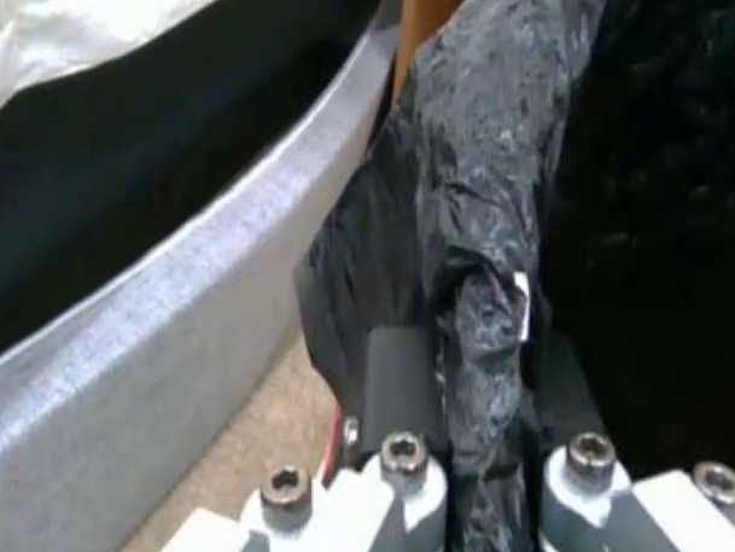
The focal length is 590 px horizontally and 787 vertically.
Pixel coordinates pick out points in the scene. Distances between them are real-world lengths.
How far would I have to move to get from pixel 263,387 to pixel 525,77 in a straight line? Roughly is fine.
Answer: 0.57m
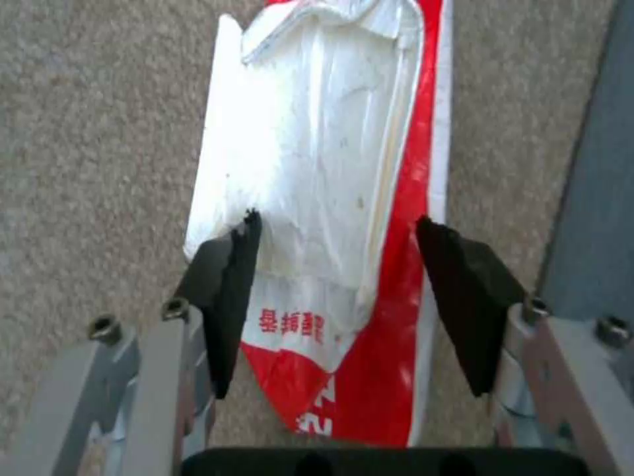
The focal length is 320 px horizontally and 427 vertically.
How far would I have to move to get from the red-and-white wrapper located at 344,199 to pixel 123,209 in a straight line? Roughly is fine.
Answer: 0.08m
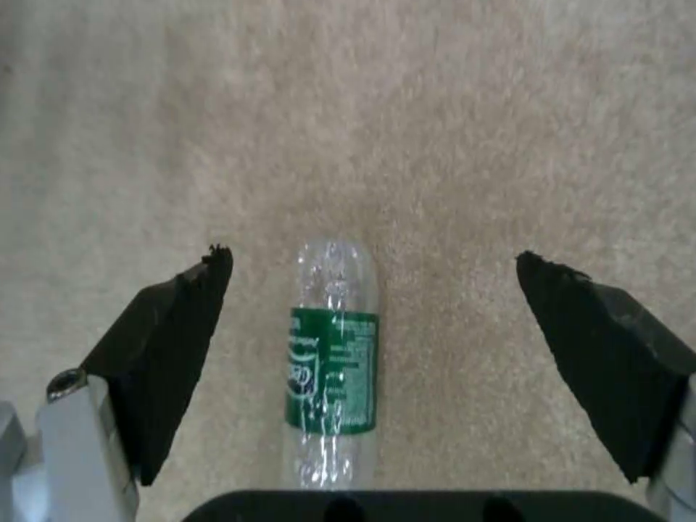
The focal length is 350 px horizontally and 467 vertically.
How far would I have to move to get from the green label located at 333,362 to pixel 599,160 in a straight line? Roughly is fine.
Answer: 0.23m
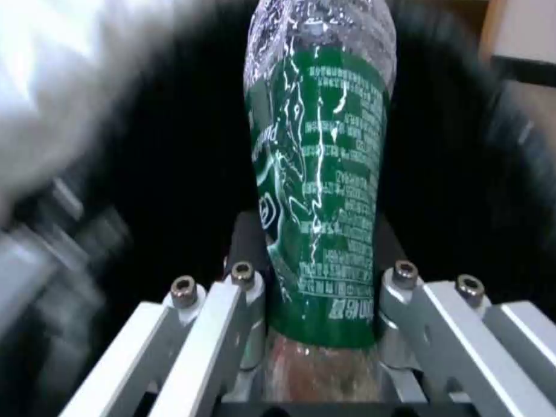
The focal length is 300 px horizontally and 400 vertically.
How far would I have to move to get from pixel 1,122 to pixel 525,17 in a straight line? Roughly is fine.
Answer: 1.11m
